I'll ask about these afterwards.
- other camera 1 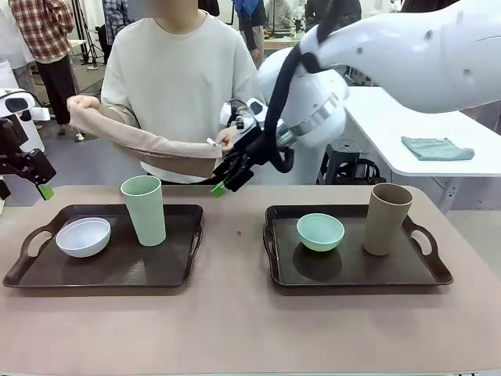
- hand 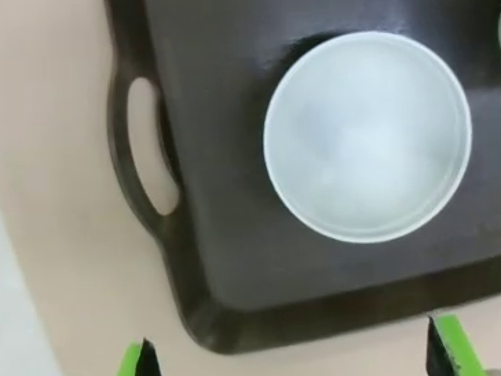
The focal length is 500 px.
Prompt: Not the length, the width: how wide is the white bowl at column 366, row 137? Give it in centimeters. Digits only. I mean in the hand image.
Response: 12.8

